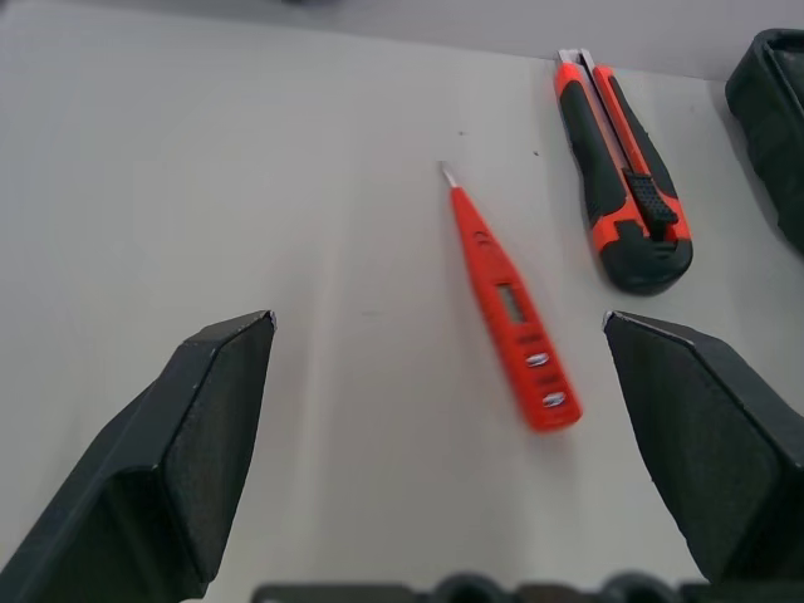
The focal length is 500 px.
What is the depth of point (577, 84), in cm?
23.3
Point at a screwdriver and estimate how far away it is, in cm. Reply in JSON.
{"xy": [540, 383], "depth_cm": 15.8}
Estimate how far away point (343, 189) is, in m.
0.201
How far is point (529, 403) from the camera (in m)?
0.157
